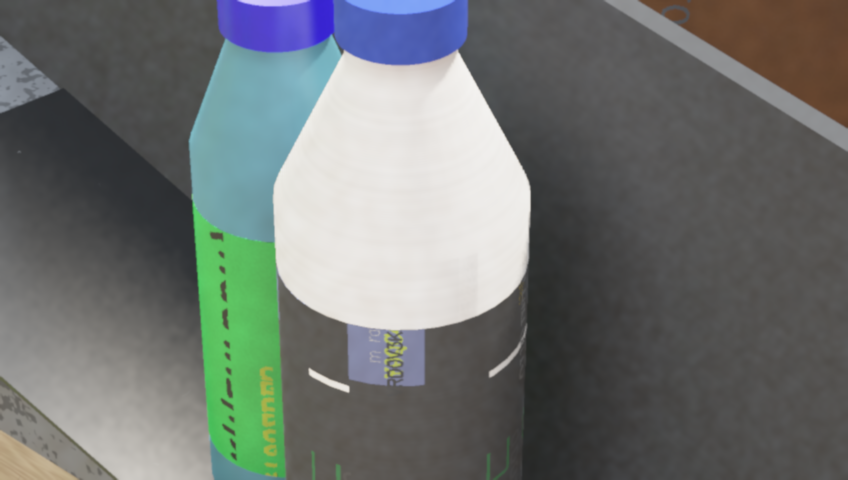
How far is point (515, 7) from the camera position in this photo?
0.570m

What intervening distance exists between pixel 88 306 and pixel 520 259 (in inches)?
8.77

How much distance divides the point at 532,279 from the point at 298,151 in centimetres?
9.8

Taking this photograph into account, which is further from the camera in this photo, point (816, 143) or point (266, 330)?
point (266, 330)

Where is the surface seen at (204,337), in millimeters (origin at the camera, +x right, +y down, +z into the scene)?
(-60, 26, 624)

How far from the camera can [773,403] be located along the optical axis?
536 millimetres

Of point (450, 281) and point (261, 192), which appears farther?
point (261, 192)

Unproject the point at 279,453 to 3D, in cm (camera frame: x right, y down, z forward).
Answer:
(-3.9, 5.8, 62.7)

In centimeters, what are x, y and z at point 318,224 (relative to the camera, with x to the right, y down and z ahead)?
(-2.4, -0.4, 52.4)

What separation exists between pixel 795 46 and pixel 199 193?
25.4cm

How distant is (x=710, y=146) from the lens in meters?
0.523

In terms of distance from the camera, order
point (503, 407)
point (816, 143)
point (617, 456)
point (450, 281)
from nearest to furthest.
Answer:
point (816, 143) → point (450, 281) → point (503, 407) → point (617, 456)

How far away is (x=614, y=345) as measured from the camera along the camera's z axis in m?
0.585

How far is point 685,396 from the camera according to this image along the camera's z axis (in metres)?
0.566

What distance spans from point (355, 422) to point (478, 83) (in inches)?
4.01

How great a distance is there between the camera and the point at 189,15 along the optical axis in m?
0.725

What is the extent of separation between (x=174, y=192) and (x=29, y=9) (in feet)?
0.350

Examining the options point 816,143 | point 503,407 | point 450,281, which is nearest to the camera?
point 816,143

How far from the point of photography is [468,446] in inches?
21.84

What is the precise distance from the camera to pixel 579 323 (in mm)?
595

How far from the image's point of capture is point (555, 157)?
57.8 cm

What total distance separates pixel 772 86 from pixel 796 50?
0.866ft

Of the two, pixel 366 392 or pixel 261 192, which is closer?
pixel 366 392
